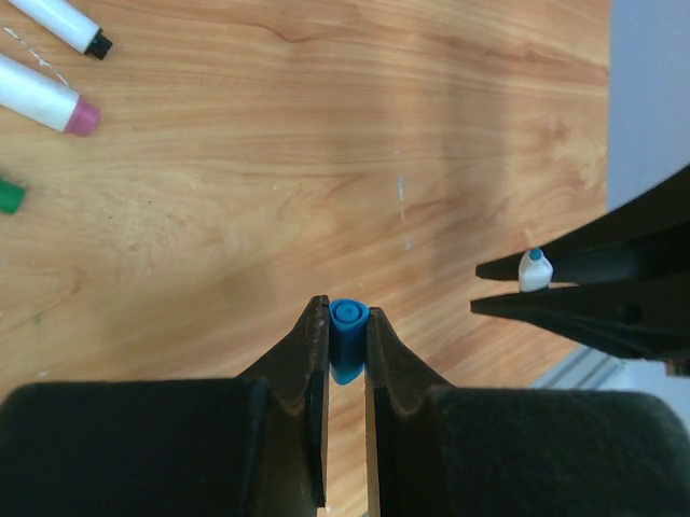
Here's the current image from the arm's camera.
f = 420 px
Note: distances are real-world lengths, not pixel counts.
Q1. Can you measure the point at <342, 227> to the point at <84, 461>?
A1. approx. 0.179 m

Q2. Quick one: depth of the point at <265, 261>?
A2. approx. 0.182 m

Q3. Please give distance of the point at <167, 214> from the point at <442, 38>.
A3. approx. 0.185 m

